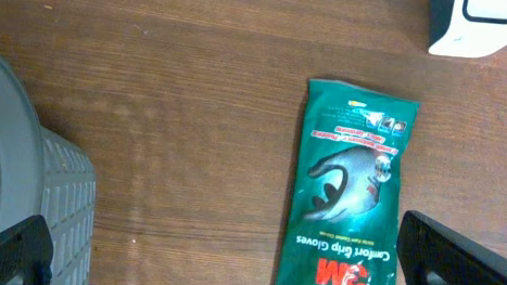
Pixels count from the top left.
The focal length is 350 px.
How far is the packet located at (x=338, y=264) beyond where the jaws currently end, along the gripper axis?
Options: 310 mm | 216 mm
216 mm
In its own camera frame, must the tool tip rise or drop to point straight at the packet?
Options: up | down
down
How far is the packet displaced sideways from the gripper fingers?
Options: right 130 mm | left 130 mm
right 130 mm
